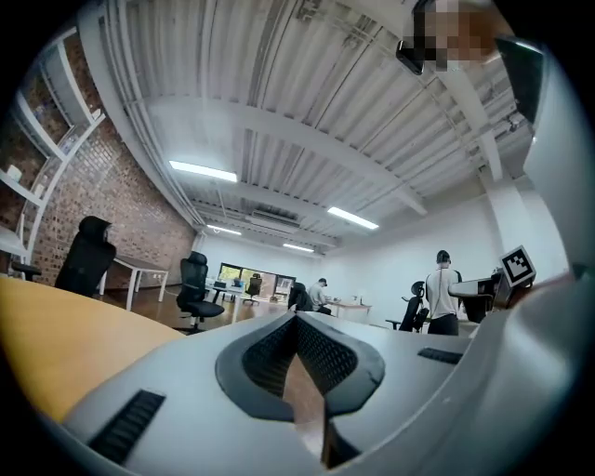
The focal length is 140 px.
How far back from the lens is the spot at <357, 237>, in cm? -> 456
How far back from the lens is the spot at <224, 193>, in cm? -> 354
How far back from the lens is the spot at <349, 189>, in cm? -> 271
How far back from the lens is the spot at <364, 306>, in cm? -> 276
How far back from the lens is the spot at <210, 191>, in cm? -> 343
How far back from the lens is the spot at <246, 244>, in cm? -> 539
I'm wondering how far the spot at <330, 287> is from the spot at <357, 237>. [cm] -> 222
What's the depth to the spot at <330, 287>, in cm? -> 527
